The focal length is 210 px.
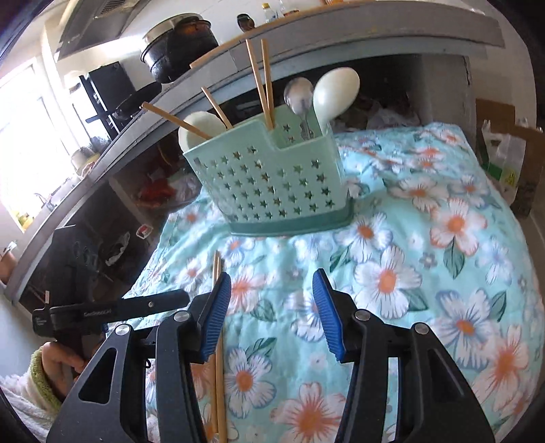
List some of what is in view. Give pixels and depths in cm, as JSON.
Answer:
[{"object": "steel spoon", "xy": [299, 95], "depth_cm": 20.2}]

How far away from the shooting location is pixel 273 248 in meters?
0.251

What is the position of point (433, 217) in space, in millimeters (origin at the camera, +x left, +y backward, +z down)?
(-169, -168, -8)

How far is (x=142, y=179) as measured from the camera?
1035mm

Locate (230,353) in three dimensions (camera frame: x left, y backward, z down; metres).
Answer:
(0.039, -0.177, 0.127)

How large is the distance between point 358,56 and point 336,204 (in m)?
0.332

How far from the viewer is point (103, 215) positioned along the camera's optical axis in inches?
46.96

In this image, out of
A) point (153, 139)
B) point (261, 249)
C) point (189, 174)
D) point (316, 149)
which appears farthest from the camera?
point (189, 174)

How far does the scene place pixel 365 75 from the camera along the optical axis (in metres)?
0.492

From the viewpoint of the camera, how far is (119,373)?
4.1cm

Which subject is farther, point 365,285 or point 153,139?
point 153,139

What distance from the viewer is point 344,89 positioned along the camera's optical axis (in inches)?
5.81

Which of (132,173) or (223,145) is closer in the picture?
(223,145)

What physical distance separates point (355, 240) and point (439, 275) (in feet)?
0.313

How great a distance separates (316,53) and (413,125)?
1.037ft

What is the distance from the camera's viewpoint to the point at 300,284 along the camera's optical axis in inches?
8.03

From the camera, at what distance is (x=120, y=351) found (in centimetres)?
5.0

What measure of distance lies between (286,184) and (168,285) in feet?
0.759
